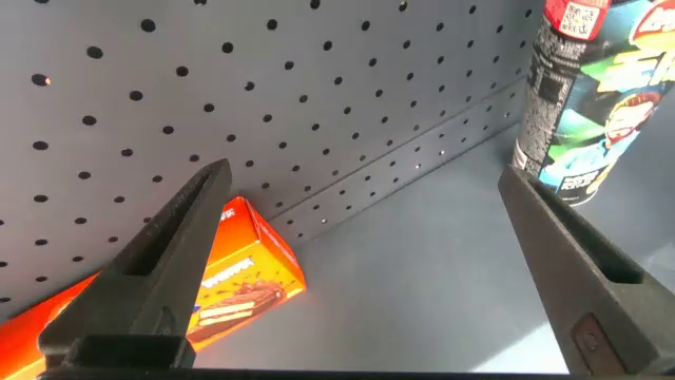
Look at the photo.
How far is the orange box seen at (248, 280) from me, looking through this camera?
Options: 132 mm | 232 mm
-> 232 mm
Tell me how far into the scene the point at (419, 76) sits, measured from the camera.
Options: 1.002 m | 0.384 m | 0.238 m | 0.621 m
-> 0.238 m
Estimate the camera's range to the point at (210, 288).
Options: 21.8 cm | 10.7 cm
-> 21.8 cm
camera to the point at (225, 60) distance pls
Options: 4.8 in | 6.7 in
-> 6.7 in
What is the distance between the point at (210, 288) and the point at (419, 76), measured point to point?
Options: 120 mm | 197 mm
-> 197 mm
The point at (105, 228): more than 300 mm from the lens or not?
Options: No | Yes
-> No
